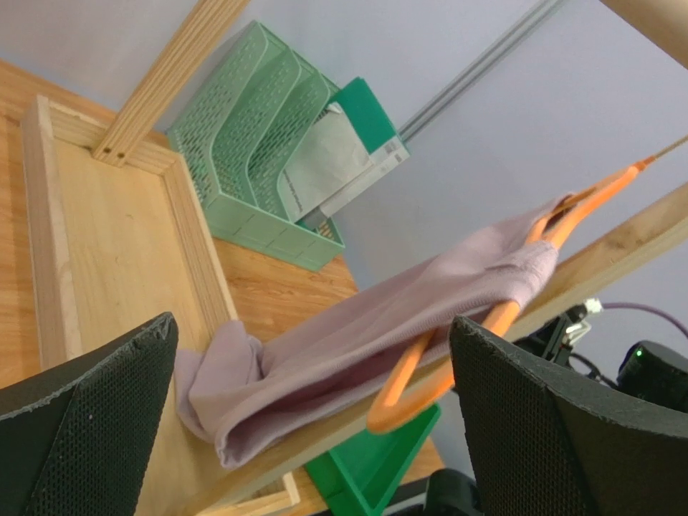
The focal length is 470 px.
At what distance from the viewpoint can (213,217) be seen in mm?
759

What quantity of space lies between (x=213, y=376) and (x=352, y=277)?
60.5 cm

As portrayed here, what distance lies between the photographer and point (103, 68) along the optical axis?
0.742m

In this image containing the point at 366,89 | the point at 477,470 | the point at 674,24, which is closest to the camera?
the point at 477,470

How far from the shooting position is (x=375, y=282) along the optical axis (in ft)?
3.687

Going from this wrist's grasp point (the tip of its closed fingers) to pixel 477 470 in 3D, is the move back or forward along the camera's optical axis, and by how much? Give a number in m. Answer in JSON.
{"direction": "back", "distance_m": 0.027}

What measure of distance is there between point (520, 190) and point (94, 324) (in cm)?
82.7

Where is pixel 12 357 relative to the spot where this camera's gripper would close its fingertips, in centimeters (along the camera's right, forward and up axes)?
(-30.5, 27.0, -7.4)

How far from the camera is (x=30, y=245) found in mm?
502

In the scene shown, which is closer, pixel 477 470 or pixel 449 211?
pixel 477 470

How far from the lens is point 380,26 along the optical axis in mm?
904

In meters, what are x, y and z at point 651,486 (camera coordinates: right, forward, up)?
(0.040, 0.062, -0.030)

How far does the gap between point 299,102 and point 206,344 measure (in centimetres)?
51.8

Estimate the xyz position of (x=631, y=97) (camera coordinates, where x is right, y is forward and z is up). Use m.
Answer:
(0.532, 0.895, 0.298)

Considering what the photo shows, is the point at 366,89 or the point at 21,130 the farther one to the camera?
the point at 366,89

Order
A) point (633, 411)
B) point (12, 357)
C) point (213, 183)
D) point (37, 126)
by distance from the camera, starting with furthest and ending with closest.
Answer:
point (213, 183), point (37, 126), point (12, 357), point (633, 411)

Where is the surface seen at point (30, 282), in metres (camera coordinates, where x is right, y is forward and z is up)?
(-0.340, 0.480, -0.027)

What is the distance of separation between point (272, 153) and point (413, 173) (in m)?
0.369

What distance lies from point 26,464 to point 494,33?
115.5cm

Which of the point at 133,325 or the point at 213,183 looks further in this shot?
the point at 213,183

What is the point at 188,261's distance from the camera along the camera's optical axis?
686mm

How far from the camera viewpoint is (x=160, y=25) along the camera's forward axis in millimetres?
729

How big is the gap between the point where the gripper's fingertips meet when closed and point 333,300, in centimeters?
84.0

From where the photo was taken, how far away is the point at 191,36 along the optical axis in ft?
1.931

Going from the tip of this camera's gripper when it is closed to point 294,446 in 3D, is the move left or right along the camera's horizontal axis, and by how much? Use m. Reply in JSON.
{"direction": "left", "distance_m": 0.029}

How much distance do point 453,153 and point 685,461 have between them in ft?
3.545

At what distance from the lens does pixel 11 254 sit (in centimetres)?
48.3
